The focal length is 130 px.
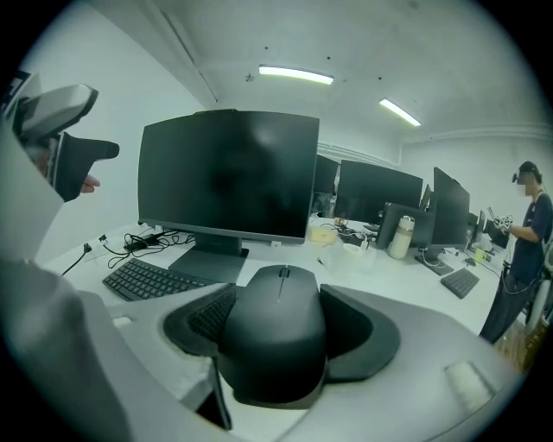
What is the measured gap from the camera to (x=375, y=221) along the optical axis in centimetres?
71.9

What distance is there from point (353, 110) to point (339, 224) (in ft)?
12.062

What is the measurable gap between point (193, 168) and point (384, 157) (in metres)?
4.369

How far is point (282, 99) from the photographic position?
8.197 ft

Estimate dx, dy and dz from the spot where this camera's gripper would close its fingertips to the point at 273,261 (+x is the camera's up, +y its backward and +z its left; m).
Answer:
(-0.085, -0.338, 0.005)

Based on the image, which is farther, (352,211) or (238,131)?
(352,211)

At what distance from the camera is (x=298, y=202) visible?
1.015ft

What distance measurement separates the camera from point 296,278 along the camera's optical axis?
9.9cm

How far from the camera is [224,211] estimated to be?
0.313m

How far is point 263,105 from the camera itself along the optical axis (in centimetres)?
255.4

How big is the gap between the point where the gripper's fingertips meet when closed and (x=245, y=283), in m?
0.254

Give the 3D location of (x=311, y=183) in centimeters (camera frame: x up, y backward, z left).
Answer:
(9.1, -30.0, -8.3)

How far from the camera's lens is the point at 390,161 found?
2.799 metres

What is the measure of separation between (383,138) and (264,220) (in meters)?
4.395

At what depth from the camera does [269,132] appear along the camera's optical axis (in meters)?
0.273

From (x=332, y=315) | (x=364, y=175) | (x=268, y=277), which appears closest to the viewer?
(x=332, y=315)

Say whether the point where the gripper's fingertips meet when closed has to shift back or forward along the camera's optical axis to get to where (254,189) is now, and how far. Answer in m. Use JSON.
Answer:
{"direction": "forward", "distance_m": 0.195}

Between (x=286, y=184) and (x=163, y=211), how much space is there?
0.357 metres

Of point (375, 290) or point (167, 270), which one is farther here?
point (375, 290)

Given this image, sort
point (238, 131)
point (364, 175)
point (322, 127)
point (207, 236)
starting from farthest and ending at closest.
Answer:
point (322, 127)
point (364, 175)
point (207, 236)
point (238, 131)

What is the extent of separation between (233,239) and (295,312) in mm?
367

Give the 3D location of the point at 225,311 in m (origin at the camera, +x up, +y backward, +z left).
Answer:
(-0.060, -0.074, 0.034)

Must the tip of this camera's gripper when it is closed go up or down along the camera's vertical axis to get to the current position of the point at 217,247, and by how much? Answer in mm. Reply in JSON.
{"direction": "down", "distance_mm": 34}

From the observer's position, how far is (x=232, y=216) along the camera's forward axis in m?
0.316

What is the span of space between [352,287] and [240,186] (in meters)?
0.421

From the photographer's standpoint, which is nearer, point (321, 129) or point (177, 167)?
point (177, 167)

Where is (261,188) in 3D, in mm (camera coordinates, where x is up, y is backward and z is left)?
(78, -302, 37)
